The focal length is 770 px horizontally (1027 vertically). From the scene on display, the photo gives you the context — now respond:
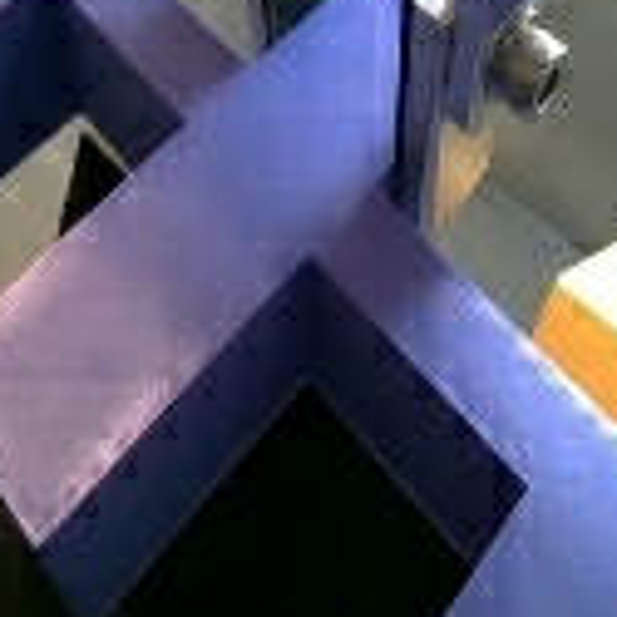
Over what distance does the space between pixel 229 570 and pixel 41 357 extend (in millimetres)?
71

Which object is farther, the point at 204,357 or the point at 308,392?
the point at 308,392

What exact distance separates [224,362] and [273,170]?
27 mm

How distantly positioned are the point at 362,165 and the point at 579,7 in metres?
0.46

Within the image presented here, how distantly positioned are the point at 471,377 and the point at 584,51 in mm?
469

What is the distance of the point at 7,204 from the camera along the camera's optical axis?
25.2cm

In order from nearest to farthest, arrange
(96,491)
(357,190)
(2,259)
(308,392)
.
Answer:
(96,491)
(357,190)
(308,392)
(2,259)

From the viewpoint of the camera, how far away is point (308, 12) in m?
0.15

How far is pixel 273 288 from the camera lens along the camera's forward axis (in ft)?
0.39

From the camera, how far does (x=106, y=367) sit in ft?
0.36

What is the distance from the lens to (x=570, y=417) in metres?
0.11

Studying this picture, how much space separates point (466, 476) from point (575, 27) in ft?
1.56

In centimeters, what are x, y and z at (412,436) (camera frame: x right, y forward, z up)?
(1.6, 12.2, -1.5)

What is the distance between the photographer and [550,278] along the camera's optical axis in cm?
46.1

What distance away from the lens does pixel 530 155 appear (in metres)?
0.54

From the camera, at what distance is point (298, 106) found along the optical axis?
13.4 centimetres

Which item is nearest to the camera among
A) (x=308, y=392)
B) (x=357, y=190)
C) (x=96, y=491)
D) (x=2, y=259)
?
(x=96, y=491)

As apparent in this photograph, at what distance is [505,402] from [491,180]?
466 mm

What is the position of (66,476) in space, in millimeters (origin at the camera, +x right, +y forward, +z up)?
(-32, 104, -17)

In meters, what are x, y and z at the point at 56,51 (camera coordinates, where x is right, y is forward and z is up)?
(-0.053, 0.162, 0.041)

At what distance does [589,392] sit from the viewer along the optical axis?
0.24 metres

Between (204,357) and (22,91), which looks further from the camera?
(22,91)

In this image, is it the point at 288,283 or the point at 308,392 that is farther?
the point at 308,392
